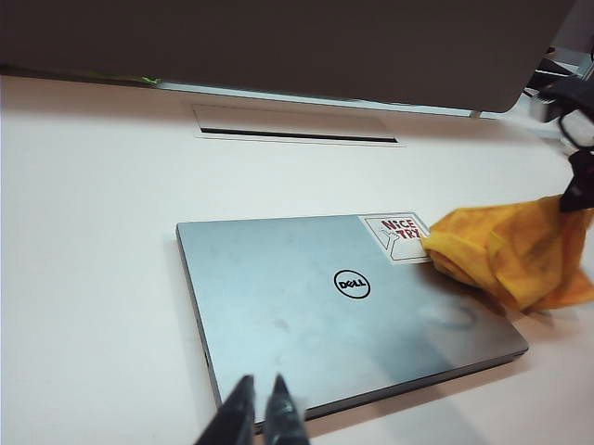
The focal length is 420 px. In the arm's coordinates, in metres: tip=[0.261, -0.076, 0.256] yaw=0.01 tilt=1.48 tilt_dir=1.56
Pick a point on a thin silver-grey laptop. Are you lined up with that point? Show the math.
Thin silver-grey laptop: pixel (329, 301)
Spot straight below the gripper: below the picture
Gap right in the picture ≈ 0.076 m
Gap up in the picture ≈ 0.244 m
Picture right, in the arm's axes = (cos(yaw), sin(yaw)) = (cos(0.01), sin(0.01)) = (1.000, 0.010)
Picture up, in the arm's axes = (-sin(yaw), cos(yaw)) = (-0.010, 1.000)
Move = gap right * picture right + gap up * picture up = 0.076 * (1.000, 0.010) + 0.244 * (-0.010, 1.000) = (0.074, 0.245) m
Target = tip + move = (0.261, -0.076) + (0.074, 0.245) = (0.335, 0.169) m
Distance to move = sqrt(0.074^2 + 0.245^2) = 0.256 m
Lined up (within 0.02 m)? 0.256 >= 0.02, so no
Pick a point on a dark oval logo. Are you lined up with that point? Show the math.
Dark oval logo: pixel (351, 283)
Spot straight below the gripper: below the picture
Gap right in the picture ≈ 0.102 m
Gap up in the picture ≈ 0.276 m
Picture right, in the arm's axes = (cos(yaw), sin(yaw)) = (cos(0.01), sin(0.01)) = (1.000, 0.010)
Picture up, in the arm's axes = (-sin(yaw), cos(yaw)) = (-0.010, 1.000)
Move = gap right * picture right + gap up * picture up = 0.102 * (1.000, 0.010) + 0.276 * (-0.010, 1.000) = (0.099, 0.277) m
Target = tip + move = (0.261, -0.076) + (0.099, 0.277) = (0.360, 0.201) m
Distance to move = sqrt(0.099^2 + 0.277^2) = 0.294 m
Lined up (within 0.02 m)? 0.294 >= 0.02, so no
